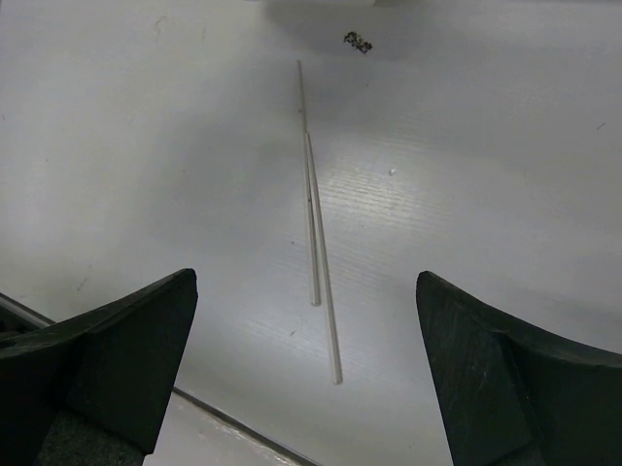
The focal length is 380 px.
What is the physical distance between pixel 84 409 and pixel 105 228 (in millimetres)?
434

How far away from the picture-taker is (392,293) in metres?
0.330

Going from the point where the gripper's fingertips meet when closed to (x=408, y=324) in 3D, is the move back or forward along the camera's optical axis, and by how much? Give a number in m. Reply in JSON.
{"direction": "forward", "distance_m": 0.175}

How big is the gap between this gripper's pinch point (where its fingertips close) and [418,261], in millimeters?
194

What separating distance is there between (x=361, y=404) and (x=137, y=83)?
1.386ft

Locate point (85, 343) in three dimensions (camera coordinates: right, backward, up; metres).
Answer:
(-0.050, -0.080, -0.024)

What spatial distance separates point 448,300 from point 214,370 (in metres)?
0.346

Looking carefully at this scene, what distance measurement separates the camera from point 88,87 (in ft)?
1.543

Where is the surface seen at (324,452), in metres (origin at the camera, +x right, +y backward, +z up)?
(0.004, -0.352, -0.207)

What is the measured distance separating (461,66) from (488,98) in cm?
3.5

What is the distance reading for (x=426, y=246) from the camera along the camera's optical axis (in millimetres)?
319

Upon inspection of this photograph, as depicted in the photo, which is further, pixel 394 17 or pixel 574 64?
pixel 394 17

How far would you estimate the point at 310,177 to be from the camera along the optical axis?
358 millimetres

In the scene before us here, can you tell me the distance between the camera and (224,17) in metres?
0.396

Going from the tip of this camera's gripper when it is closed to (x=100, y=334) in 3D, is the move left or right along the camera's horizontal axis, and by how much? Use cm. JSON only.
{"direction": "left", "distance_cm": 4.4}

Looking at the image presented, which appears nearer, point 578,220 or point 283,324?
point 578,220

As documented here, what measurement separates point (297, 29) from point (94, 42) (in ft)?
0.919

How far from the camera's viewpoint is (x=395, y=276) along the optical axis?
32.9 cm

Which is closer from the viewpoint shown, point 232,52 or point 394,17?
point 394,17

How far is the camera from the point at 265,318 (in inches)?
14.76

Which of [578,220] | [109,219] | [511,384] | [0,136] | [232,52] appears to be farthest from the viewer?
[0,136]

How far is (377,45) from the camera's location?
33.6 centimetres

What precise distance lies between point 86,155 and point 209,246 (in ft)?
0.712

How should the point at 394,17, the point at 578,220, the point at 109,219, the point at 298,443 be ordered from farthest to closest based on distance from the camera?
1. the point at 109,219
2. the point at 298,443
3. the point at 394,17
4. the point at 578,220

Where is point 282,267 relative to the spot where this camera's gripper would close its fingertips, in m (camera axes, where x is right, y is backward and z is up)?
(-0.030, -0.220, -0.017)

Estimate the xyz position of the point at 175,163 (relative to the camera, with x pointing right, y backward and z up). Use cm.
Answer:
(-15.9, -41.8, 7.3)

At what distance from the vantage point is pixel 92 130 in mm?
467
